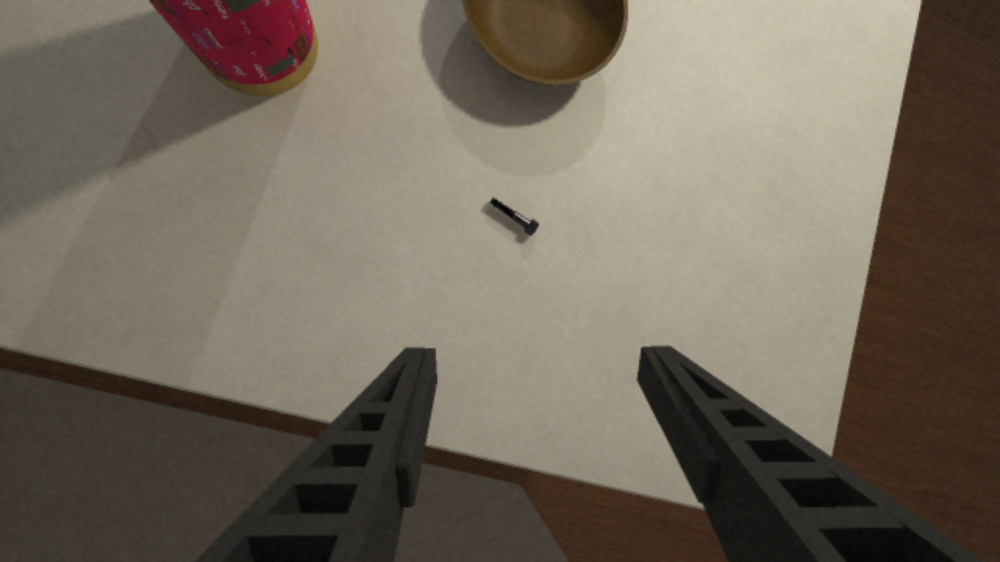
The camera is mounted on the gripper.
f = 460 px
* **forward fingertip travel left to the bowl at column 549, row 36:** 26cm
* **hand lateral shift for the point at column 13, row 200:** left by 27cm
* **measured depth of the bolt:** 30cm
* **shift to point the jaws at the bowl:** right by 3cm, up by 9cm
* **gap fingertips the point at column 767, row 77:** 36cm
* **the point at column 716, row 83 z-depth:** 34cm
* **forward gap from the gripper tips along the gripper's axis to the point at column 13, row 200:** 16cm
